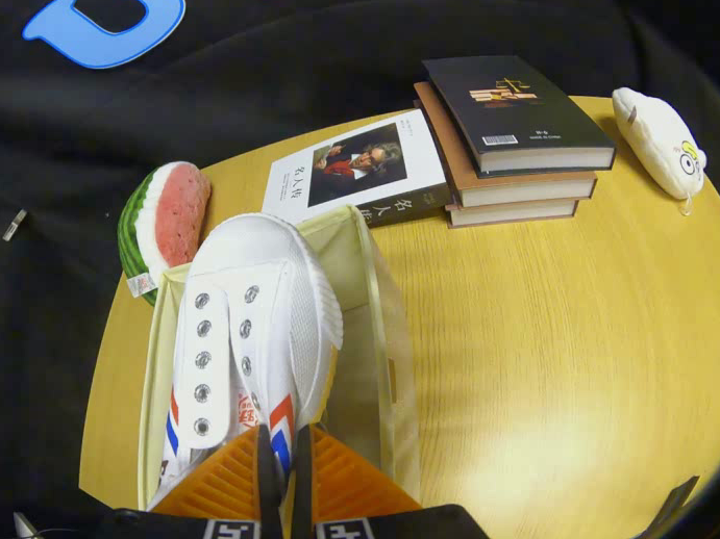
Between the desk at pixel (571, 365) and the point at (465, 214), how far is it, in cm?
22.8cm

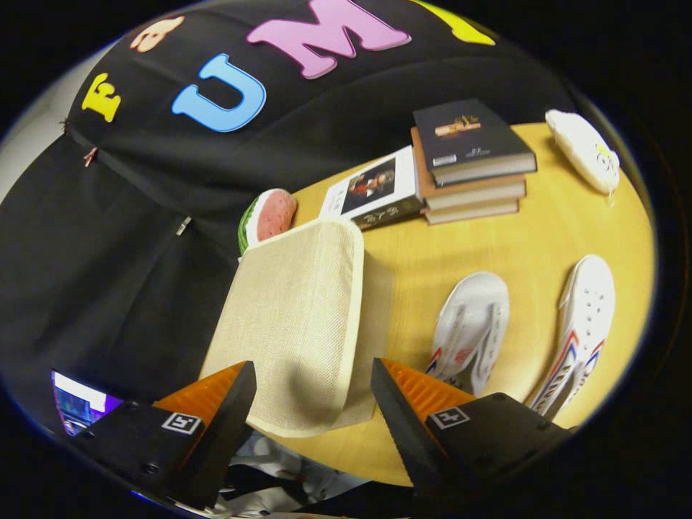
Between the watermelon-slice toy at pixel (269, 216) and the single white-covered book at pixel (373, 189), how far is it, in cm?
31.1cm

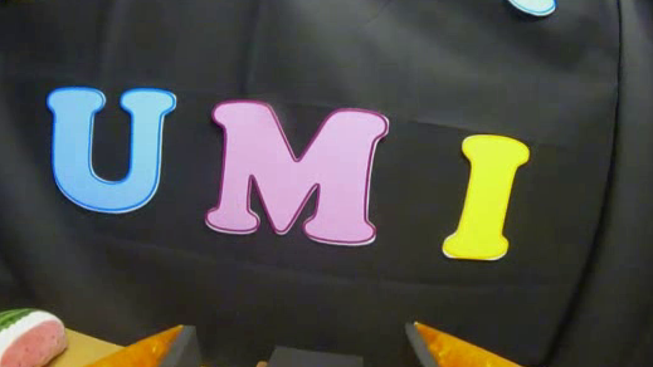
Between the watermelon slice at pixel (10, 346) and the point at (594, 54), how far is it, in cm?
146.7cm

